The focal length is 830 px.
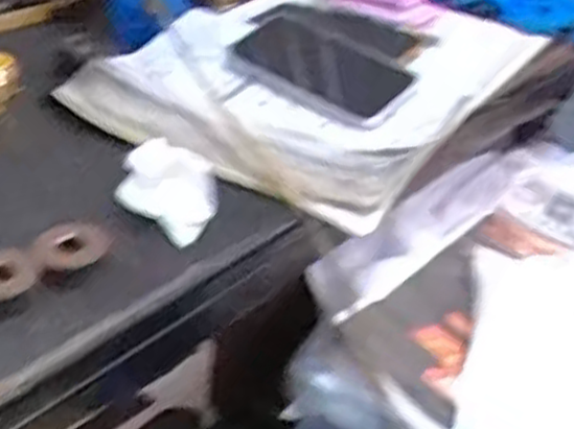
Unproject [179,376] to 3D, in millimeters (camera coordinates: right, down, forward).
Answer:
(-81, 121, 629)

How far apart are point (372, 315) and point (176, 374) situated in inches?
6.11

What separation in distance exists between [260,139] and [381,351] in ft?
0.591

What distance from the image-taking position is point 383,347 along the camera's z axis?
62.4 cm

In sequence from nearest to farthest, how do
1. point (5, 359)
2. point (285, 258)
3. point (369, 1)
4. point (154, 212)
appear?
1. point (5, 359)
2. point (154, 212)
3. point (285, 258)
4. point (369, 1)

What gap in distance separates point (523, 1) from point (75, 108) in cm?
45.8

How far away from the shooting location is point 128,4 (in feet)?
2.336

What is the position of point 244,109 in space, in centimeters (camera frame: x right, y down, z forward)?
(-3.1, -7.7, 60.5)

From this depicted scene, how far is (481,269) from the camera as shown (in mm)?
739

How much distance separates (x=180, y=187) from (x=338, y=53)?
200mm

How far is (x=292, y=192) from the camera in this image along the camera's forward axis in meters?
0.536

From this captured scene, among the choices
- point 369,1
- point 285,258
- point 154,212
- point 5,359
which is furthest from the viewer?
point 369,1

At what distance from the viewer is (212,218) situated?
50.5cm

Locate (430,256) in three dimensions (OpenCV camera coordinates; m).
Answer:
(0.125, 0.036, 0.735)

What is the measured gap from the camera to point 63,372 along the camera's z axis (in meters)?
0.429

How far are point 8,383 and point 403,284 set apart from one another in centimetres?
36.0

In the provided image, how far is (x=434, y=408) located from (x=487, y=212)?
262 millimetres

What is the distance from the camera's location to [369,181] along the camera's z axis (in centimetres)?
54.2

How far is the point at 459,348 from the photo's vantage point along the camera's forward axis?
66.1 centimetres

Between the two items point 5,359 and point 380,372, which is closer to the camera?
point 5,359

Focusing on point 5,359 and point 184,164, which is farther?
point 184,164

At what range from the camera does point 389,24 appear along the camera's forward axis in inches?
28.41
